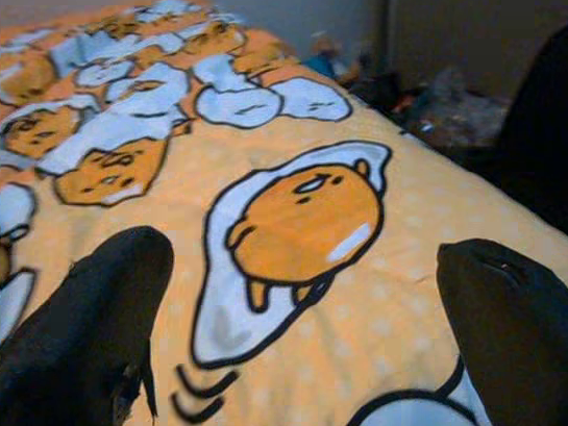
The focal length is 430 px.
The distance from the camera to the spot at pixel x=164, y=257 comes out to 3.8 inches.
Measured from the camera, the spot at pixel x=58, y=139 is 21.5 inches away.
The distance separating the bedspread at x=278, y=317 and the spot at pixel x=164, y=257 is roughly 7.6 inches.
Judging by eye, the bedspread at x=278, y=317 is 11.0 inches from the camera.
The depth of the spot at pixel x=255, y=88 is 22.2 inches.
Of the spot at pixel x=134, y=141 and the spot at pixel x=113, y=392, the one in front from the camera's view is the spot at pixel x=113, y=392.
